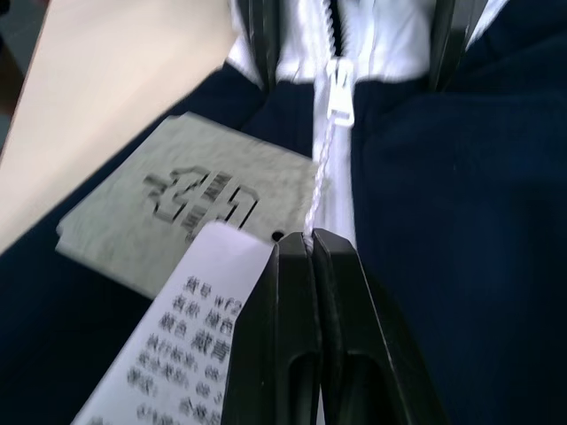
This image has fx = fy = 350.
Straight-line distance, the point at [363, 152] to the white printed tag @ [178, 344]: 8.6 centimeters.
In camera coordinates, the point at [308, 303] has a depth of 6.2 centimeters.
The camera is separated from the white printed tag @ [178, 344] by 7.8 centimeters.
